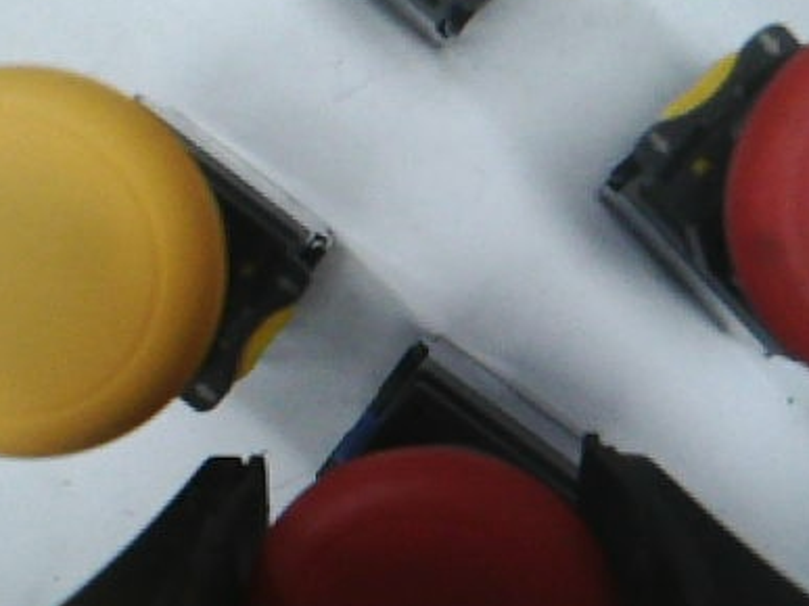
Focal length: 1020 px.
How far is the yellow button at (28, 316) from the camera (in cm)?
9.8
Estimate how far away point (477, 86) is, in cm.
16.8
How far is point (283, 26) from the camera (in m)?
0.169
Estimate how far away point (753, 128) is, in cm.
9.7
